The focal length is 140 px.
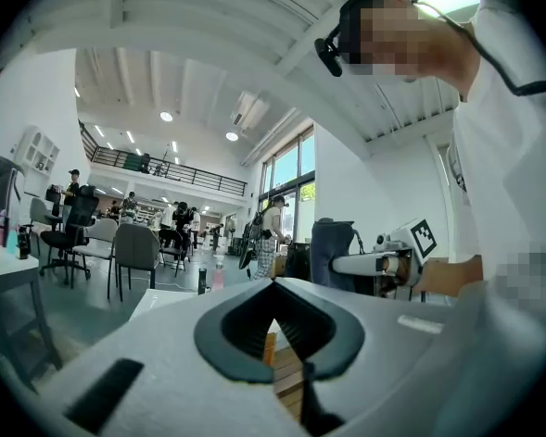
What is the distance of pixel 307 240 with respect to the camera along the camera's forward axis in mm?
2419

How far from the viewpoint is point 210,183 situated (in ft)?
20.27

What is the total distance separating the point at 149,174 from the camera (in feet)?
15.11

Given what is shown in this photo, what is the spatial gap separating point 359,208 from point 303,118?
3.42 metres

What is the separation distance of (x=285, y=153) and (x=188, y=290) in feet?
17.44

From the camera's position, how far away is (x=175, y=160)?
5.54 metres

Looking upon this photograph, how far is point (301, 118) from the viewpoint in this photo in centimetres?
387.6

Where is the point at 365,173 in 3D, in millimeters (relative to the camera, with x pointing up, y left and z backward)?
(785, -1657, -2167)

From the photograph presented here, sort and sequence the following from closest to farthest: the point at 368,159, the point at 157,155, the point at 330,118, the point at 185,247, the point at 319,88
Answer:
the point at 319,88
the point at 330,118
the point at 368,159
the point at 185,247
the point at 157,155

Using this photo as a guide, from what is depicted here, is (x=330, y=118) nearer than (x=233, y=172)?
Yes

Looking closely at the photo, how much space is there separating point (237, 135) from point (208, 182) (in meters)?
2.62

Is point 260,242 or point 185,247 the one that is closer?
point 260,242

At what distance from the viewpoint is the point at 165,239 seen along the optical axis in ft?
6.88

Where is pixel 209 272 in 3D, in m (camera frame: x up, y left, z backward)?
(-1.186, 1.351, -2.767)

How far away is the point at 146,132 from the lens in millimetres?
4533

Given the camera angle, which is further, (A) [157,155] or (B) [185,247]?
(A) [157,155]

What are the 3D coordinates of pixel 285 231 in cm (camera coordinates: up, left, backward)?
(-43.9, -42.4, -452.8)

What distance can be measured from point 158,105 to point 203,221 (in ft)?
20.18

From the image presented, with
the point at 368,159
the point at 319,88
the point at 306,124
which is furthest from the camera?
the point at 306,124

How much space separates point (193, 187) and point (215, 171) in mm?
1378

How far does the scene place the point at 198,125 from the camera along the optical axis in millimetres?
5635

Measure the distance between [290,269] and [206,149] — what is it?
22.136 feet

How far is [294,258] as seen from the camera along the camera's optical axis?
2.19 metres
